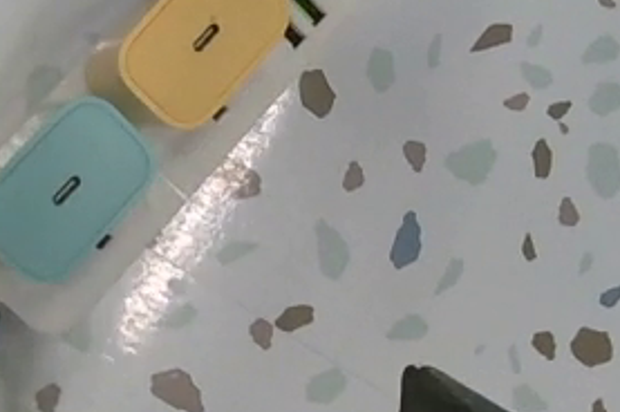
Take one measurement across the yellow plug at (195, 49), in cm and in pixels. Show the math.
True size ≈ 2.7 cm
Endpoints: (153, 5), (235, 91)
Size in the image = √((235 − 153)² + (91 − 5)²) = 119 px
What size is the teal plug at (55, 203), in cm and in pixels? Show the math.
True size ≈ 4.1 cm
Endpoints: (5, 258), (129, 125)
Size in the image = √((129 − 5)² + (258 − 125)²) = 182 px
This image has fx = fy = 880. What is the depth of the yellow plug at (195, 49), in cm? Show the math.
Distance = focal length × true size / size in the image = 880 × 2.7 / 119 = 20.0 cm
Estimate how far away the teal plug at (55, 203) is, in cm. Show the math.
Distance = focal length × true size / size in the image = 880 × 4.1 / 182 = 19.8 cm
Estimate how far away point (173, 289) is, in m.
0.282
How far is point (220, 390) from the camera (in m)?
0.289
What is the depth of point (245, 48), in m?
0.206
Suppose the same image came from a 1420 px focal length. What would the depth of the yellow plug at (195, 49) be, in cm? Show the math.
Distance = focal length × true size / size in the image = 1420 × 2.7 / 119 = 32.2 cm
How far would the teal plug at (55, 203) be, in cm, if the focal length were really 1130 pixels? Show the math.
Distance = focal length × true size / size in the image = 1130 × 4.1 / 182 = 25.5 cm
